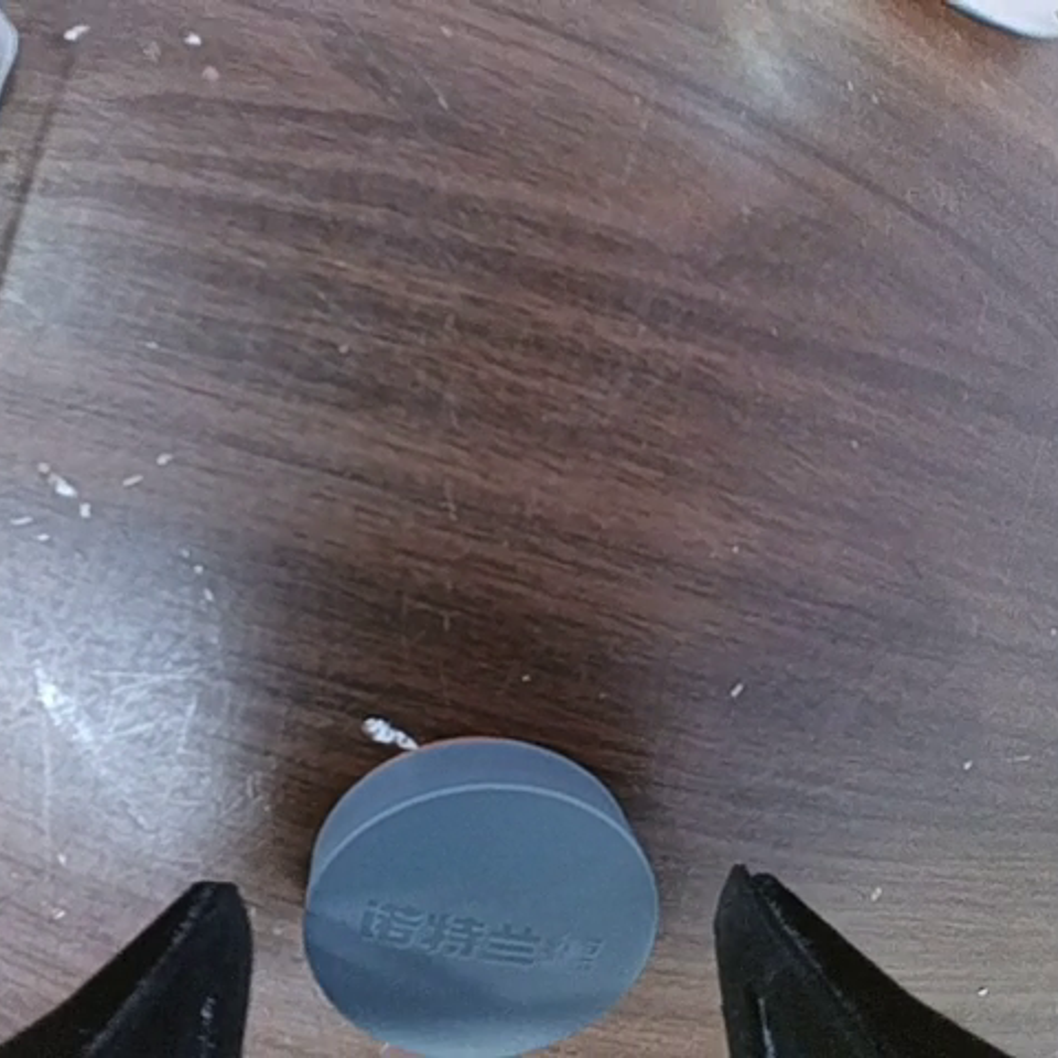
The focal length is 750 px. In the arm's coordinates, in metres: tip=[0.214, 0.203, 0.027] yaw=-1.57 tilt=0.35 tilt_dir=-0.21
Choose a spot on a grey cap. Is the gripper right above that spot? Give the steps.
Grey cap: at (483, 909)
Spot straight below the gripper: (483, 919)
Offset right in the picture ≈ 0.000 m
Offset up in the picture ≈ 0.002 m
Picture right, in the arm's axes = (cos(yaw), sin(yaw)) = (cos(-1.57), sin(-1.57)) = (0.001, -1.000)
Picture up, in the arm's axes = (-sin(yaw), cos(yaw)) = (1.000, 0.001)
Move = offset right · picture right + offset up · picture up = 0.000 · (0.001, -1.000) + 0.002 · (1.000, 0.001) = (0.002, 0.000) m
New position = tip + move = (0.214, 0.203) + (0.002, 0.000) = (0.216, 0.203) m
Distance to move = √(0.002² + 0.000²) = 0.002 m
Lined up (within 0.02 m)? 0.002 < 0.02, so yes
